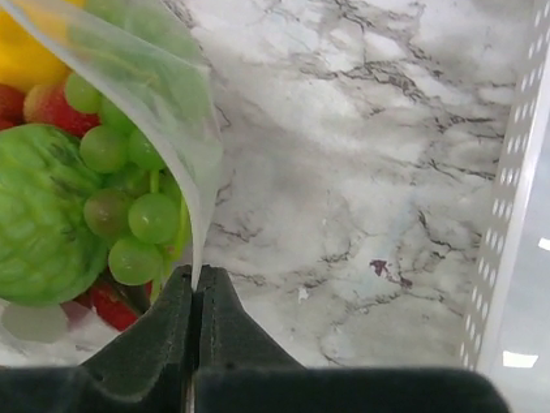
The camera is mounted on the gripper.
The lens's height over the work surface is 11.6 in.
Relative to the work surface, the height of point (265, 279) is 0.0 in.
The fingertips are 6.1 in off the work surface.
